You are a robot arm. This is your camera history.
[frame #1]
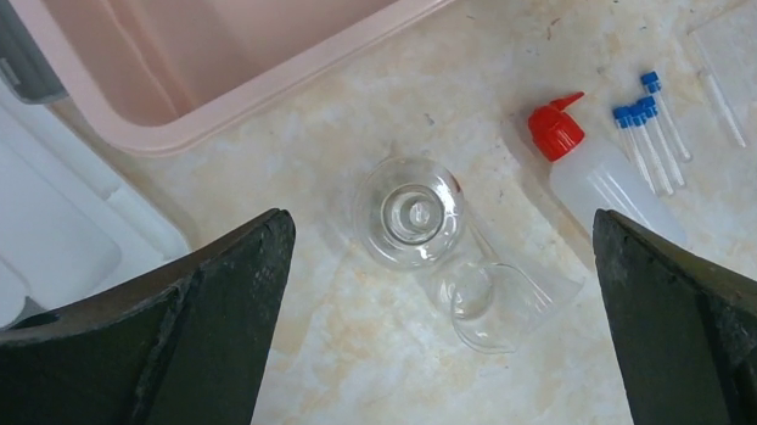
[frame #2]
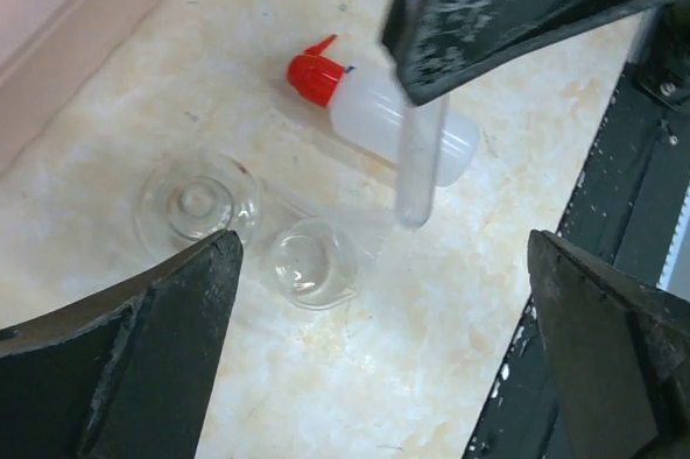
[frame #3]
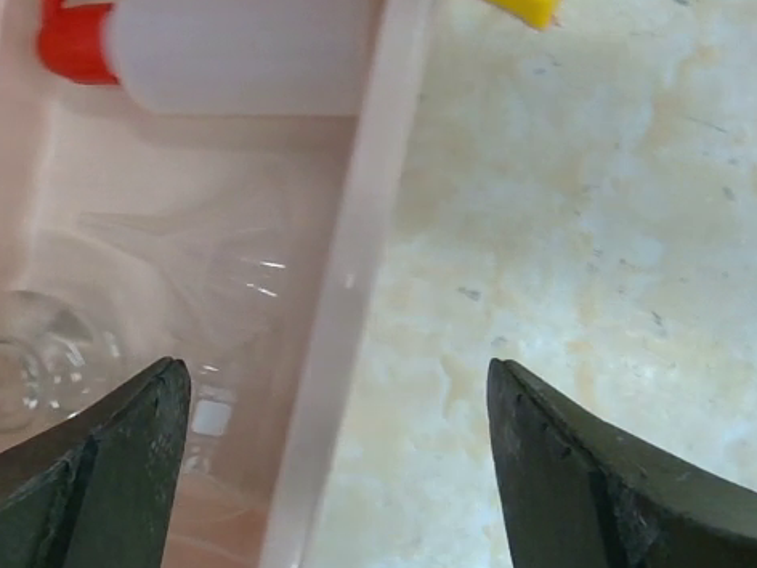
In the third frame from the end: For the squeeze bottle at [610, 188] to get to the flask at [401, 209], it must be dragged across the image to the left.
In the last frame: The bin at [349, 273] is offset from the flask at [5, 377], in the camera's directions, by 169 millimetres to the right, 48 millimetres up and 164 millimetres back.
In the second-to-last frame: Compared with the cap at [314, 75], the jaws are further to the right in the image.
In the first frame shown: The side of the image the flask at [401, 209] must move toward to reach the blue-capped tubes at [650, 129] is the right.
